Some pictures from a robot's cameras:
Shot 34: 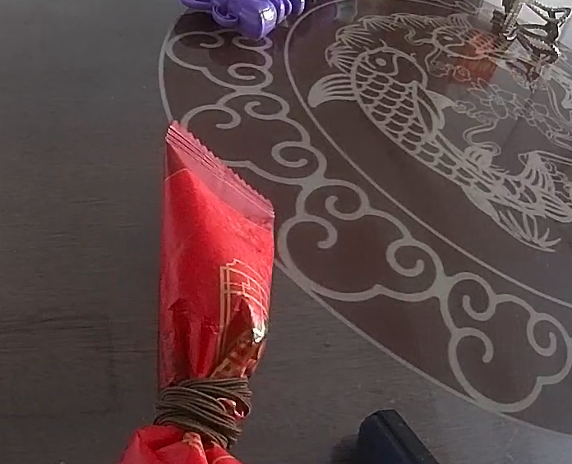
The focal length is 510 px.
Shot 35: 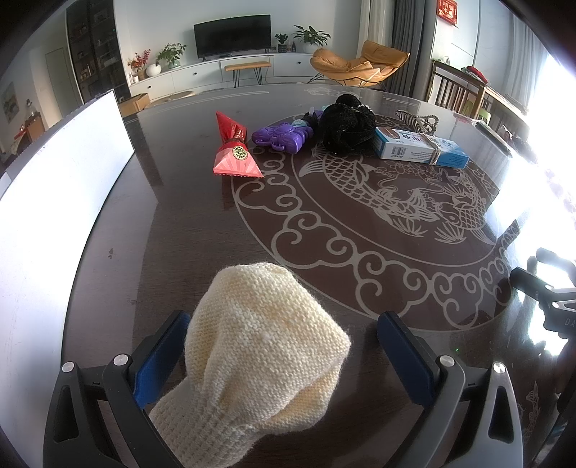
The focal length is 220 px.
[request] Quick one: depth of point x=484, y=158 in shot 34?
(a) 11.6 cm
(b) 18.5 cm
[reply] b
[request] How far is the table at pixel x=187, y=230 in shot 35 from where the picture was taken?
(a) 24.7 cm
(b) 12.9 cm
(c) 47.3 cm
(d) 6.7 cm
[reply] b
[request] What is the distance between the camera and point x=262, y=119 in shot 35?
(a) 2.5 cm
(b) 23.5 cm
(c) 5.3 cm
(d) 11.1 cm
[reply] b
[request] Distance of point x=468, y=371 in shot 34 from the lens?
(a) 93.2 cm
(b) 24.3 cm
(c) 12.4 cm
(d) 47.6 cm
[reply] c
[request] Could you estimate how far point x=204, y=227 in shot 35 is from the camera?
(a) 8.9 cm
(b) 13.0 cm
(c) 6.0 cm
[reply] b
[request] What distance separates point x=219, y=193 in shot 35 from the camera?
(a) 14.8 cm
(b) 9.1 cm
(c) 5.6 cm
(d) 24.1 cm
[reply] a
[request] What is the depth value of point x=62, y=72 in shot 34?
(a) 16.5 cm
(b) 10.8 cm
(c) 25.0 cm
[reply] a
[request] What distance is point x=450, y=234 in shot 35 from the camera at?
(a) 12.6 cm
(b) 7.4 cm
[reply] a
